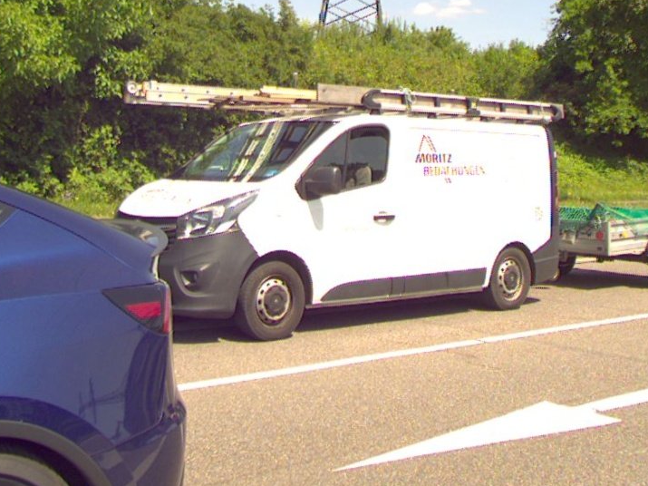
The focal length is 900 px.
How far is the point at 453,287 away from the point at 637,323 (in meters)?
1.68

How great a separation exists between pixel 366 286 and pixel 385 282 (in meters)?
0.23

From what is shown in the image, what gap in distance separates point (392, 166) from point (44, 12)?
13093mm

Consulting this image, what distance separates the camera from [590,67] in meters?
39.8

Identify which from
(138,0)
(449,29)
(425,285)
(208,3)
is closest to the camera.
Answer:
(425,285)

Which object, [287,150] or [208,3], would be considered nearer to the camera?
[287,150]

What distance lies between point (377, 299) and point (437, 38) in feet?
110

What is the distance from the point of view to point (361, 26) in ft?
119

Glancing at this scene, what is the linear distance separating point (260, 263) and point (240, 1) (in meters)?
17.7

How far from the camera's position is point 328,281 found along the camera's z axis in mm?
7931

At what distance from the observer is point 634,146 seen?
40005 mm

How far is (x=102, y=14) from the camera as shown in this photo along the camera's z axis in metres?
18.0

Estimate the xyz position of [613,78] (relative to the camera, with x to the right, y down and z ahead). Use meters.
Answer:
(11.09, -6.20, 35.96)

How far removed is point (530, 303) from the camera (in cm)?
987

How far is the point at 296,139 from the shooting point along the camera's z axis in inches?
372

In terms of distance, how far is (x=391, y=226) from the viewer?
839 centimetres

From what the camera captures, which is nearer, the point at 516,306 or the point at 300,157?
the point at 300,157

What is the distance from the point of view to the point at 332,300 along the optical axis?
802 cm

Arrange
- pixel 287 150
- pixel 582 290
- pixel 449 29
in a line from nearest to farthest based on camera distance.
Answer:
pixel 287 150
pixel 582 290
pixel 449 29

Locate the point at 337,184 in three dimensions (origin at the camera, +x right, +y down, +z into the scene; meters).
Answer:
(0.10, -0.48, 7.64)

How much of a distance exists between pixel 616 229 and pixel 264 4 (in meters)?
17.9

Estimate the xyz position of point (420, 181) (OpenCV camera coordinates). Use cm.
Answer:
(89, -57, 861)
